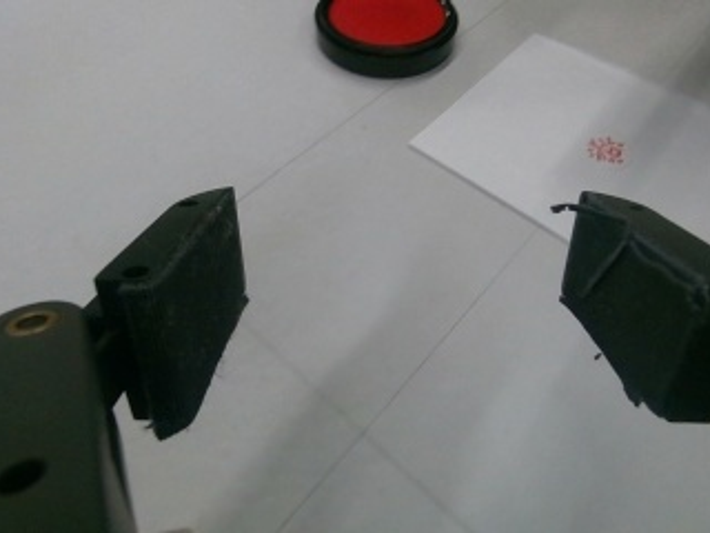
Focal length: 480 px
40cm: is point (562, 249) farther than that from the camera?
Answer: No.
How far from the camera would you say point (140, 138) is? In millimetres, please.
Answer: 203mm.
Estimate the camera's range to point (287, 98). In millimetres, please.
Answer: 216mm.
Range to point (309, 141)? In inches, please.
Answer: 8.0in.
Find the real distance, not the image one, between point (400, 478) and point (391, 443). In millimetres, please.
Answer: 10mm.
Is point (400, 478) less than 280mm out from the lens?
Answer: Yes.
